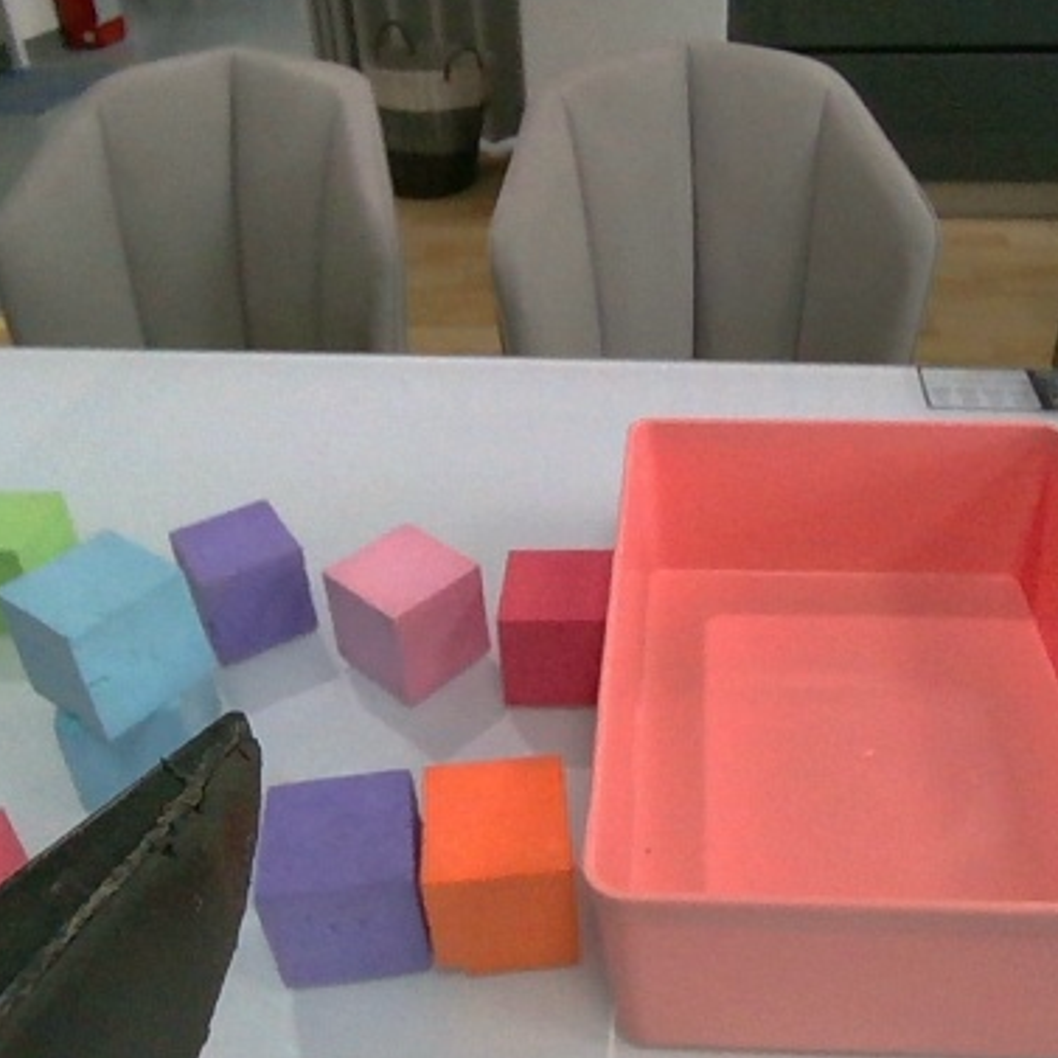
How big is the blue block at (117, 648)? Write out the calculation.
True size ≈ 8.4 cm
Endpoints: (66, 554), (153, 715)
Size in the image = √((153 - 66)² + (715 - 554)²) = 183 px
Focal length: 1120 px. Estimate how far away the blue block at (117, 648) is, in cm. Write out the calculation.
Distance = focal length × true size / size in the image = 1120 × 8.4 / 183 = 51.4 cm
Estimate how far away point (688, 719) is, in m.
0.581
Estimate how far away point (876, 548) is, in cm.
67.1
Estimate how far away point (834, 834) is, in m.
0.517
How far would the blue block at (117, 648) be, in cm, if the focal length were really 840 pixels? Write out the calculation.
Distance = focal length × true size / size in the image = 840 × 8.4 / 183 = 38.6 cm
